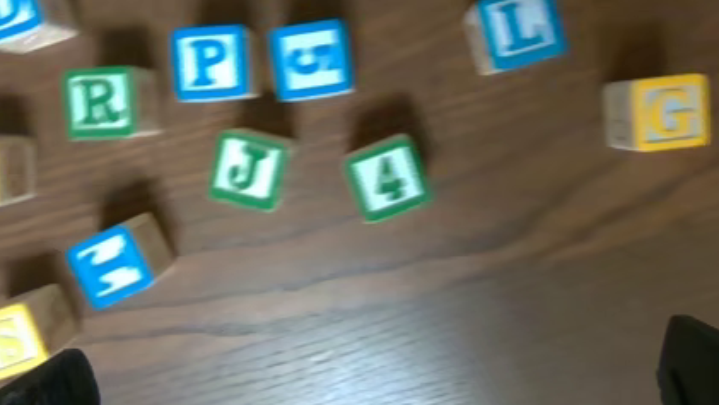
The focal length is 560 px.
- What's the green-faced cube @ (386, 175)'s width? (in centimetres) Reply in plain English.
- Probably around 3.2cm.
